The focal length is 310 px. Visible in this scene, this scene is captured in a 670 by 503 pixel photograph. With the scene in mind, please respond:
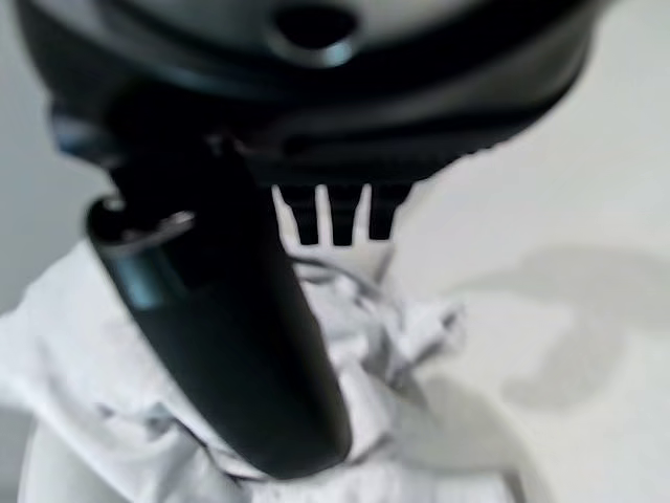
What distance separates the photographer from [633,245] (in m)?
0.20

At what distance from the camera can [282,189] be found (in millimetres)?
102

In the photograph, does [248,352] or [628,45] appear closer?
[248,352]

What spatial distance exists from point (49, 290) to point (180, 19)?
1.278 feet

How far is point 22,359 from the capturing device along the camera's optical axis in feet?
0.95

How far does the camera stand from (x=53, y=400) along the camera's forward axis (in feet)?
0.91

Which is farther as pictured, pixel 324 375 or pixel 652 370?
pixel 652 370

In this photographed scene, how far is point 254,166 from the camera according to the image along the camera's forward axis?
0.212 ft

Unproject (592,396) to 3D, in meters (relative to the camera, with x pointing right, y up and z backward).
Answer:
(0.146, -0.076, -0.179)

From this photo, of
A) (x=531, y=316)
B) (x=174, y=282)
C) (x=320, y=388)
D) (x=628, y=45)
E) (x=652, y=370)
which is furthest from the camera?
(x=628, y=45)

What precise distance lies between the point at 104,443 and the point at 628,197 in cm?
44.0

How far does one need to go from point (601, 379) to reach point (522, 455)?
67 millimetres

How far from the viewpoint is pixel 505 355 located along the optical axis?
0.760ft

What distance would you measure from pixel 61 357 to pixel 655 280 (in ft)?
1.48

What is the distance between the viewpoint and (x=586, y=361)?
18.8 cm

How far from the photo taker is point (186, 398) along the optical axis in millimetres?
71

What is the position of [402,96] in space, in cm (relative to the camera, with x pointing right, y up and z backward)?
(1.0, 2.5, -4.9)

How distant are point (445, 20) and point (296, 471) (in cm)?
10.2

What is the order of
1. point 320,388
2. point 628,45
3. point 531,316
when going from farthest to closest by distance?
point 628,45
point 531,316
point 320,388

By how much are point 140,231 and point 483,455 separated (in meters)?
0.25

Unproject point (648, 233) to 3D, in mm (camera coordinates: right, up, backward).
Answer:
(197, 18, -197)

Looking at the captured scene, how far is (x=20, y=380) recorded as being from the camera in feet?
0.95

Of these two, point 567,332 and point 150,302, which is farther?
point 567,332
